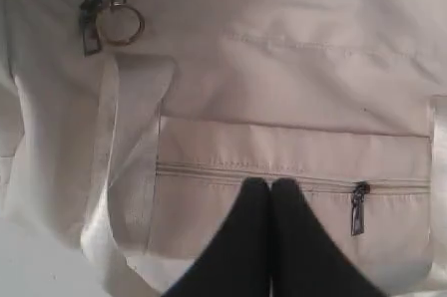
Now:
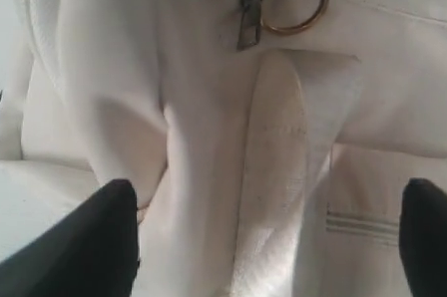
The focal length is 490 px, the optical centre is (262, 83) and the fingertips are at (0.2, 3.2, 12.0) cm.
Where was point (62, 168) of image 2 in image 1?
out of view
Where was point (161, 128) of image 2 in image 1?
[13, 90]
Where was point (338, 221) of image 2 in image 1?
[166, 168]
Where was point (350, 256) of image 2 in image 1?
[175, 189]
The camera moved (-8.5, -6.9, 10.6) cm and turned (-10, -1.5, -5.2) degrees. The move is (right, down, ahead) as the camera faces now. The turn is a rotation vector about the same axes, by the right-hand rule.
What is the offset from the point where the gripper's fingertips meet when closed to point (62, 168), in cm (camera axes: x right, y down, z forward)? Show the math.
Match in image 1: out of view, so can't triangulate
Depth by eye ~ 25.0 cm
Right of the camera = (x - centre x) * depth / focal length = (62 - 262) * 25.0 / 490 = -10.2 cm
Down from the camera = (y - centre y) * depth / focal length = (168 - 83) * 25.0 / 490 = 4.3 cm
Offset = (right, down, depth) - fingertips = (-10.2, 4.3, 25.0) - (0.2, 3.2, 12.0) = (-10.4, 1.1, 13.0) cm
Is that point where the fingertips would close? no
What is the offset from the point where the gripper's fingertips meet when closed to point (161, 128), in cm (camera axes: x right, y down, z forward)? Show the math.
Match in image 1: (13, 90)
Lens distortion: small
With the camera's turn undone = (13, 90) rotated by (10, 1.5, 5.2) degrees = (29, -18)
Parallax in y = -18 - 128 = -146 px
Pixels from centre = -18 - 83 = -101 px
Depth = (focal length * move down - pixels from centre * move ahead) / parallax = (490 * (-6.9) - (-101) * 10.6) / (-146) = (-3381 - (-1070.6)) / (-146) = -2310.4 / (-146) = 15.8 cm
Right of the camera = (x - centre x) * depth / focal length = (161 - 262) * 15.8 / 490 = -3.3 cm
Down from the camera = (y - centre y) * depth / focal length = (128 - 83) * 15.8 / 490 = 1.5 cm
Offset = (right, down, depth) - fingertips = (-3.3, 1.5, 15.8) - (0.2, 3.2, 12.0) = (-3.5, -1.7, 3.8) cm
Is that point where the fingertips would close? no
